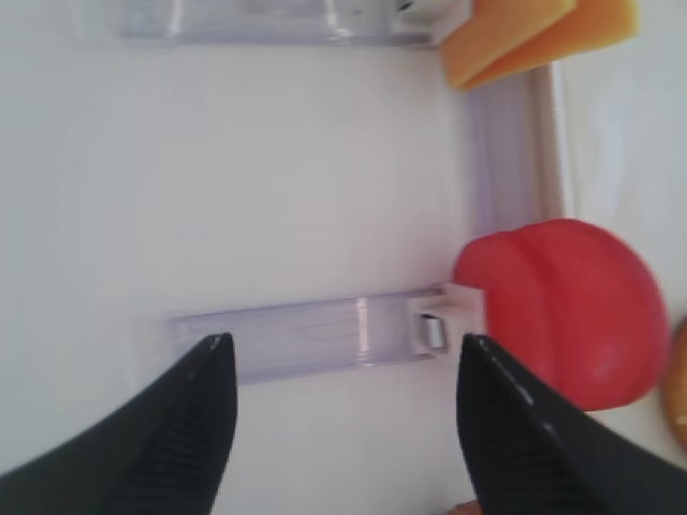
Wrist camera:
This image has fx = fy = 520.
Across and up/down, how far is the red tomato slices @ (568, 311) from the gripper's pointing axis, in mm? 84 mm to the right and 30 mm down.
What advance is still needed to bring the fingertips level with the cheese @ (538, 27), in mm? 90 mm.
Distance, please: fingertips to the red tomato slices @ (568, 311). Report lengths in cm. 11.6 cm.
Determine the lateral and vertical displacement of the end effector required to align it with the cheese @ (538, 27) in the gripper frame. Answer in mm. 65 mm to the right and 70 mm up.
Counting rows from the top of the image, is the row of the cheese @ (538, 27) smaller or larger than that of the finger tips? Smaller.
